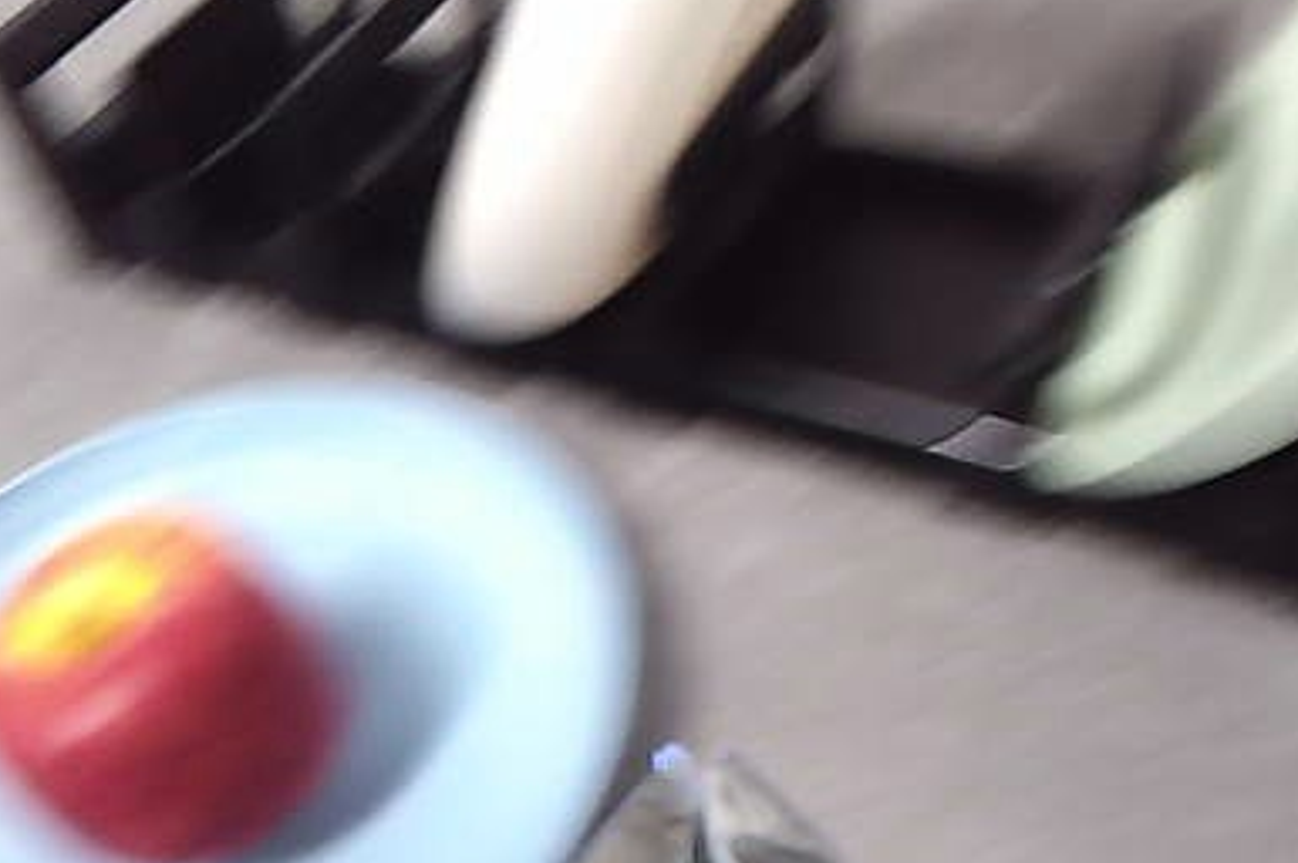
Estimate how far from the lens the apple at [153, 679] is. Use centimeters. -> Roughly 28.5 cm.
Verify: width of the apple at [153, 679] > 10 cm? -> No.
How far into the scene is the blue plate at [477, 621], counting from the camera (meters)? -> Roughly 0.366 m.
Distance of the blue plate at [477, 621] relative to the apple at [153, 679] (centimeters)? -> Roughly 9.5 cm.
